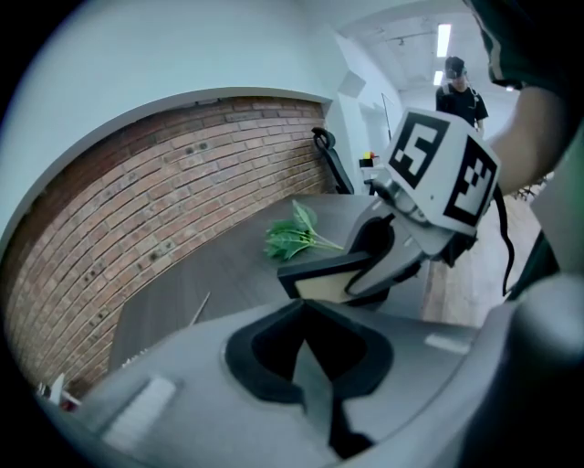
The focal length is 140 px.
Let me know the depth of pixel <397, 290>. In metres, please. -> 0.202 metres
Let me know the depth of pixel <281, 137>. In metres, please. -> 0.799 metres
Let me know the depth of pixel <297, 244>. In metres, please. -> 0.354 metres
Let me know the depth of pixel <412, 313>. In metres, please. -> 0.159 metres
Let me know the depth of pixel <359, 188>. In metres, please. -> 1.215 metres
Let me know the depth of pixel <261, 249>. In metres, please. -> 0.443 metres
